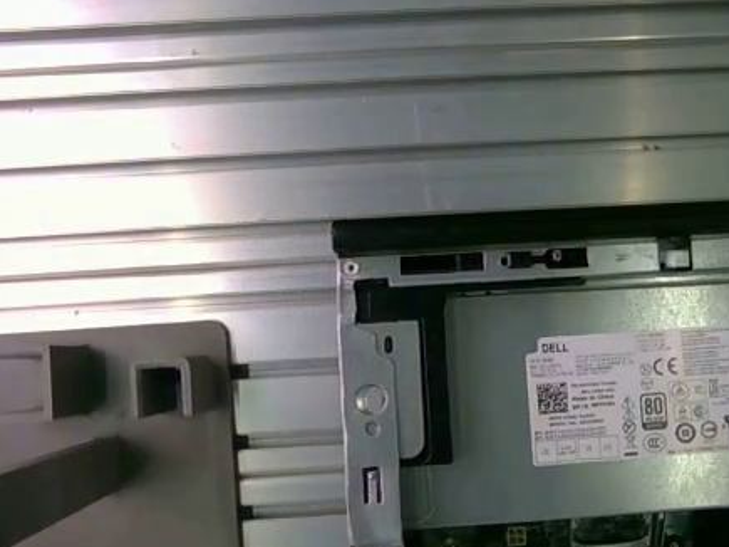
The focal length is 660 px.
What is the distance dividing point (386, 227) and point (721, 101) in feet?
0.930

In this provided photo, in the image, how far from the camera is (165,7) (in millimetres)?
403

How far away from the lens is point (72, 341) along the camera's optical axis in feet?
1.245

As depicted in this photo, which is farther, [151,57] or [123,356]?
[151,57]

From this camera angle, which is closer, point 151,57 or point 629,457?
point 629,457

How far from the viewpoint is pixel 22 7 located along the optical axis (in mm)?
406

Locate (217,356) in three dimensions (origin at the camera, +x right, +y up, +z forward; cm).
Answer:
(-8.3, -4.7, 37.5)

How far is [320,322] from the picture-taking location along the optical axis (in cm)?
38.0

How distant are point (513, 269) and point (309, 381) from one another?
0.193 meters

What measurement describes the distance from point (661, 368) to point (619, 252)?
1.68 inches

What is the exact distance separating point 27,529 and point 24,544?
11.9cm

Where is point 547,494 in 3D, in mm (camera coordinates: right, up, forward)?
(61, -73, 213)

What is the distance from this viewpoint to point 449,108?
0.392 metres

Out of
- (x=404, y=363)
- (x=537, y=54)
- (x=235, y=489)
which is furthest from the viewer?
(x=537, y=54)

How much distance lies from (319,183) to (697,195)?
22.2 cm

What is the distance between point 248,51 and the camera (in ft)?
1.310

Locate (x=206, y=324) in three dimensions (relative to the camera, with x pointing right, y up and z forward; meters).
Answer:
(-0.088, -0.029, 0.378)

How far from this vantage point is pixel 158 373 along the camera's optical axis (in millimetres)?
349

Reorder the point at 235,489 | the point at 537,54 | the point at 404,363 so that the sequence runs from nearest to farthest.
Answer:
the point at 404,363
the point at 235,489
the point at 537,54

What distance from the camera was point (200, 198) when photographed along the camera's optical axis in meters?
0.390

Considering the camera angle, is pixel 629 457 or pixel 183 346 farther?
pixel 183 346

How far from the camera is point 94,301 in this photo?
38.6cm

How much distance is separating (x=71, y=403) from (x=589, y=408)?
0.878 feet
